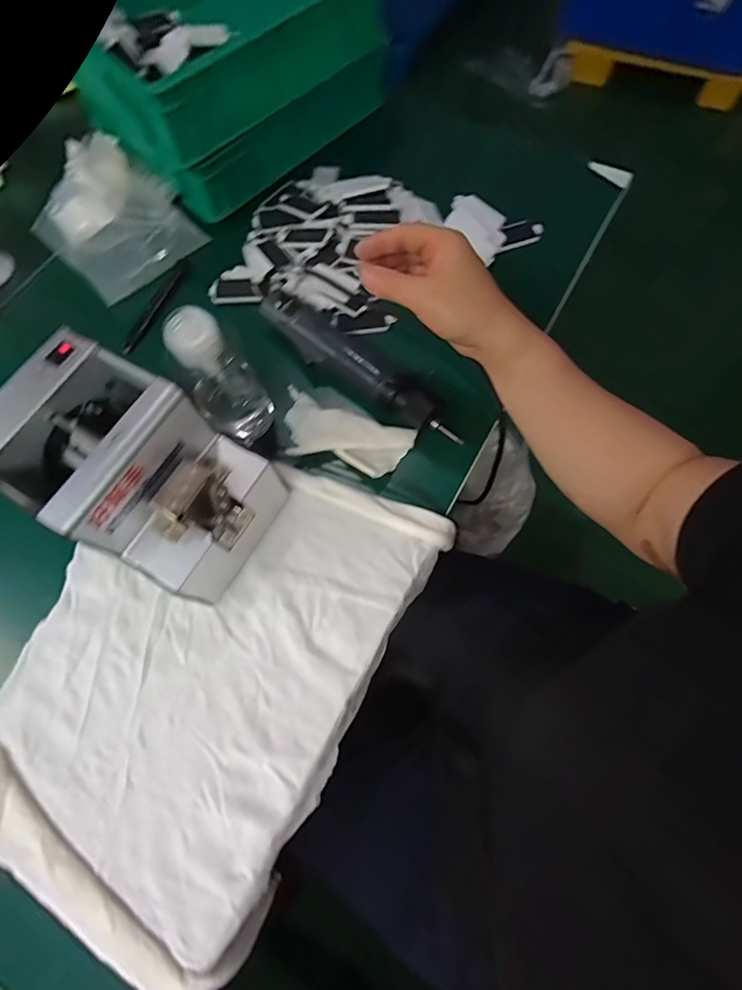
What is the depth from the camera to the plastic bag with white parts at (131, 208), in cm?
54.6
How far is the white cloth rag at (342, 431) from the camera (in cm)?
43.9
